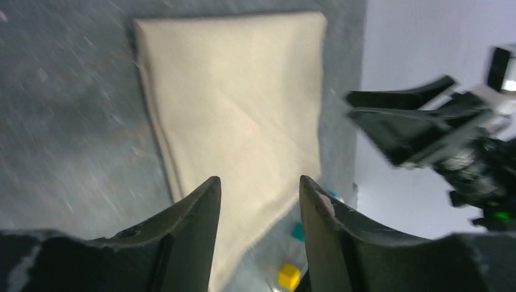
Question: What distance along the pointing axis separates the jaws from the cloth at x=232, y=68? Reply in plain English.
Answer: 12 centimeters forward.

Question: Relative to where the hand is now, is the cloth left or right? Reply in plain English.
Answer: The answer is left.

Question: Does the yellow cube appear on the right-hand side relative to the gripper?
Answer: Yes.

Question: How far is the yellow cube from where the picture was taken? Reply in plain English.
Answer: 42 centimeters from the camera.

